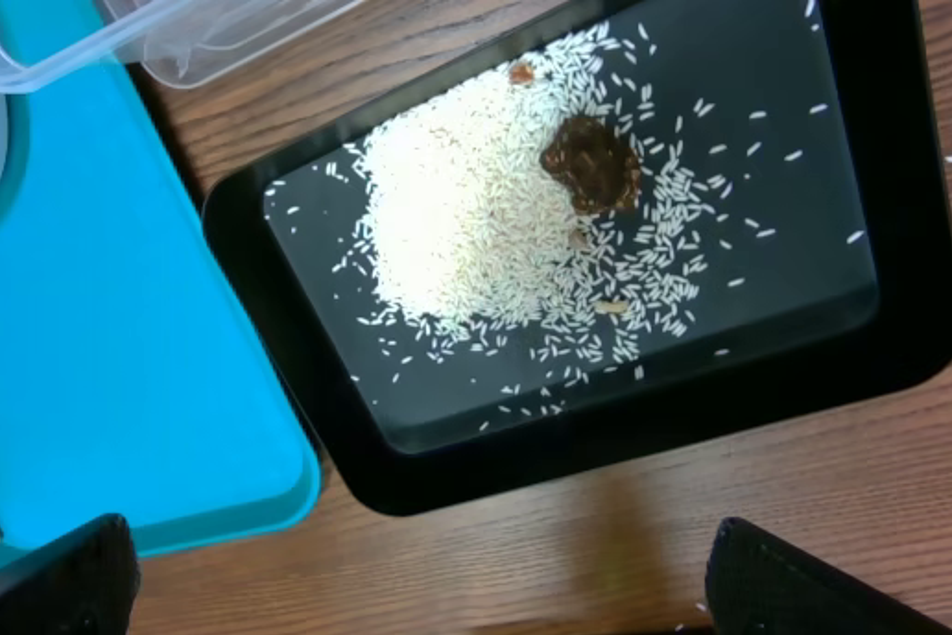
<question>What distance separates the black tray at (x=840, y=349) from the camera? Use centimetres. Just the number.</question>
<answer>26.8</answer>
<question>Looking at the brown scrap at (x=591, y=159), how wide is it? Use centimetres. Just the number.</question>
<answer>2.8</answer>
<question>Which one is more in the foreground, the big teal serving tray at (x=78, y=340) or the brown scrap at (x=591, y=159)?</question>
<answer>brown scrap</answer>
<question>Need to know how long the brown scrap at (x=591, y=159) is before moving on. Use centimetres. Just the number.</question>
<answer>4.5</answer>
